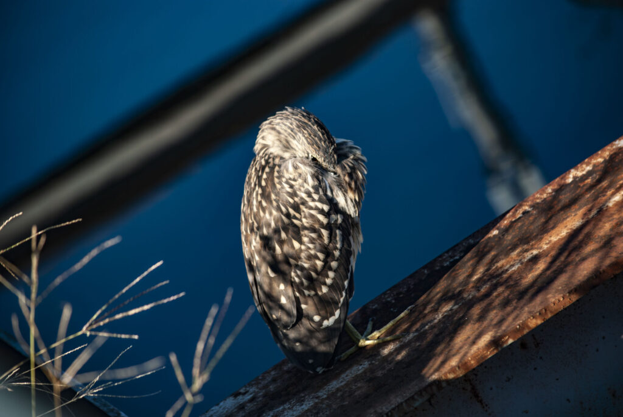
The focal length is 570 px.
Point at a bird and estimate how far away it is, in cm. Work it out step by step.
Location: (304, 236)
Endpoints: (296, 109), (311, 371)
Size in pixels = √((311 - 296)² + (371 - 109)²) = 262 px
Physical size ≈ 36.0 cm
Distance = focal length × physical size / size in pixels = 570 × 36.0 / 262 = 78.3 cm
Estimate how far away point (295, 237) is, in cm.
77.0
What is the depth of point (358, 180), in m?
0.868
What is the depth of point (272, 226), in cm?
77.5
